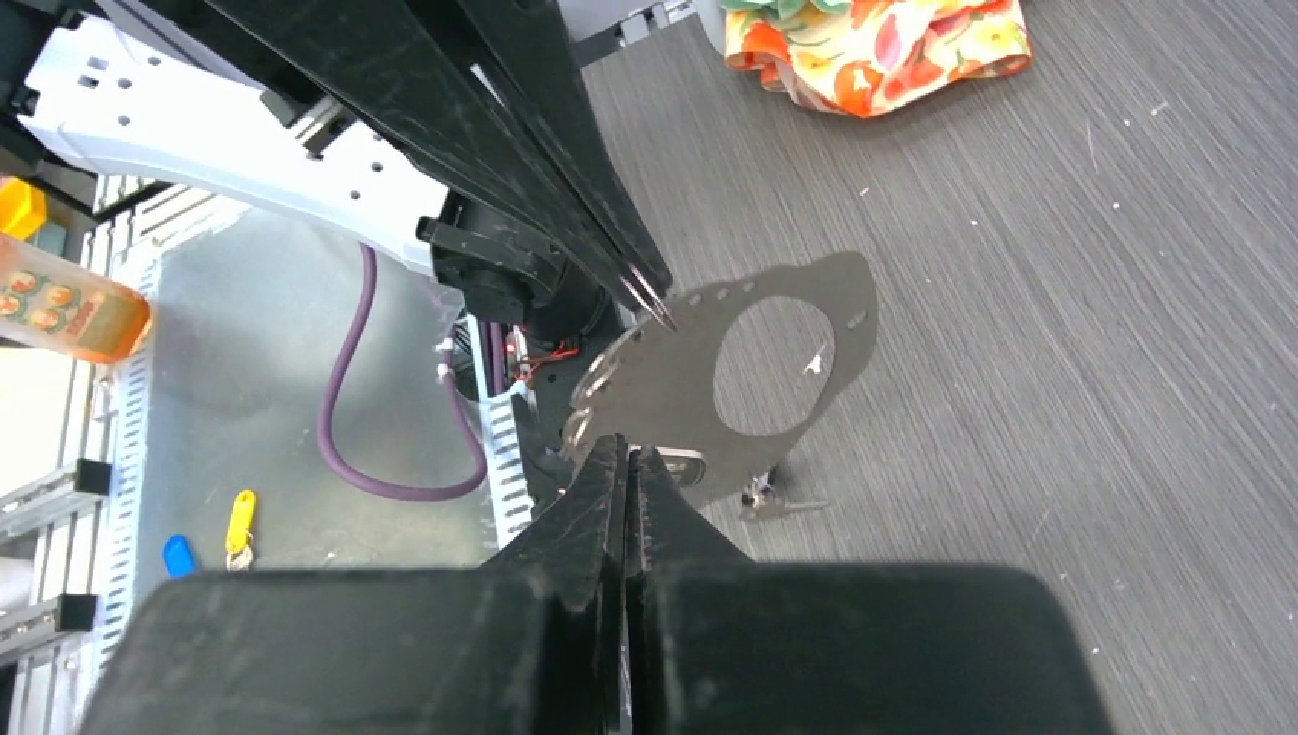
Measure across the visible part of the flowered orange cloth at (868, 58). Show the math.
Real size: about 18.6 cm
Opposite edges: (726, 58), (1029, 58)
Size in the image = 1029 - 726 = 303 px
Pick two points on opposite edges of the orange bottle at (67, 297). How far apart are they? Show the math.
Real size: about 7.4 cm
Opposite edges: (49, 347), (79, 267)
Size in the image = sqrt((79 - 49)^2 + (347 - 267)^2) = 85 px
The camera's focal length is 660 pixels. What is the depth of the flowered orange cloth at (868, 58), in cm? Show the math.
Distance from the camera = focal length * real size / size in the image = 660 * 18.6 / 303 = 40.5 cm
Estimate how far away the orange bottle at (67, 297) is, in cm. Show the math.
Distance from the camera = focal length * real size / size in the image = 660 * 7.4 / 85 = 57.5 cm
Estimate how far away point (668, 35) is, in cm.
53.3
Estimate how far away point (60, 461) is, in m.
0.621
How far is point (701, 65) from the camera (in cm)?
50.9
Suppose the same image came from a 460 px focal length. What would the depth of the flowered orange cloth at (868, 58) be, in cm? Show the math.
Distance from the camera = focal length * real size / size in the image = 460 * 18.6 / 303 = 28.2 cm
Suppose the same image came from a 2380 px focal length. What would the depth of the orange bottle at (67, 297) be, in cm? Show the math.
Distance from the camera = focal length * real size / size in the image = 2380 * 7.4 / 85 = 207.2 cm
